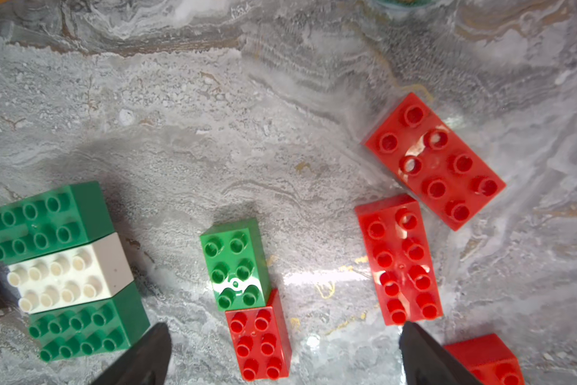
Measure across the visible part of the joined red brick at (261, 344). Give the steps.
Physical size ~ 4.4 cm
Opposite edges: (253, 309), (269, 379)
Apparent size = sqrt((269 - 253)**2 + (379 - 309)**2) = 72 px
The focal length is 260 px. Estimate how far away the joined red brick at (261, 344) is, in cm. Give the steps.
Depth = focal length * physical size / apparent size = 260 * 4.4 / 72 = 15.9 cm
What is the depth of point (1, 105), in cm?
18.1
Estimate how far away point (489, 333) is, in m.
0.159
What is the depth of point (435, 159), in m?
0.129
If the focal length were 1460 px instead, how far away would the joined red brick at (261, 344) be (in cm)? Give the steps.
Depth = focal length * physical size / apparent size = 1460 * 4.4 / 72 = 89.2 cm
